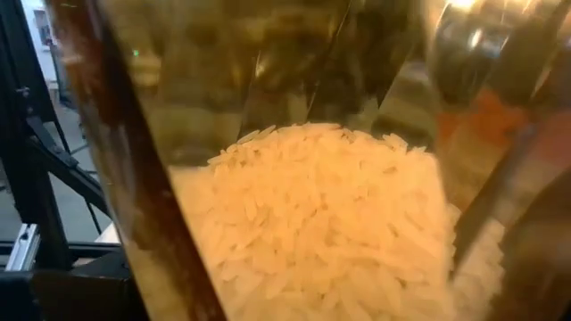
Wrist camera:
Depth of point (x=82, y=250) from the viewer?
0.479 metres.
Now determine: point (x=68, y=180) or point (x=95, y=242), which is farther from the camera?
Point (x=95, y=242).
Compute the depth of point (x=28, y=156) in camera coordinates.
0.366 metres.
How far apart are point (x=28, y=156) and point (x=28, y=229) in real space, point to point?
0.113 metres.
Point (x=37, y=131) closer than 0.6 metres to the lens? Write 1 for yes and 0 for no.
1
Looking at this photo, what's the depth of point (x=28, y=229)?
0.402 metres.
